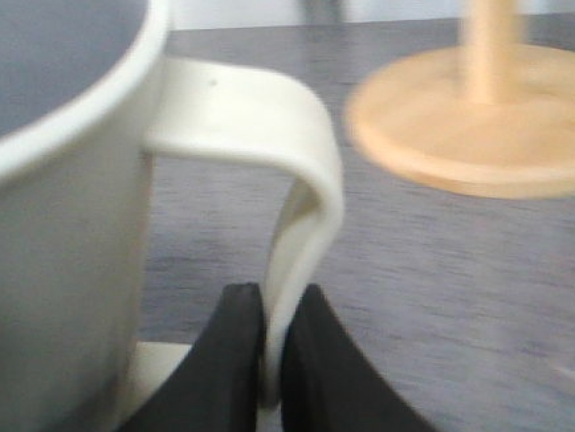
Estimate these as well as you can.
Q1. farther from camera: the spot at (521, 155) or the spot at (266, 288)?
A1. The spot at (521, 155)

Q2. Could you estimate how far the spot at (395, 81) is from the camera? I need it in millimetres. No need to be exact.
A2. 331 millimeters

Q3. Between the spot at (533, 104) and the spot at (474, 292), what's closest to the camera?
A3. The spot at (474, 292)

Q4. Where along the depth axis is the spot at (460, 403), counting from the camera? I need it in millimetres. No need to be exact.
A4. 183 millimeters

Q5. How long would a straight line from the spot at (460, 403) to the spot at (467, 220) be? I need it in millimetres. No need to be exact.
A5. 85 millimeters

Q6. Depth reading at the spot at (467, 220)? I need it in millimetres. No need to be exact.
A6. 249 millimeters

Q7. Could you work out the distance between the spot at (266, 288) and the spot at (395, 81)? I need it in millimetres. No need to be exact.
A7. 246 millimeters

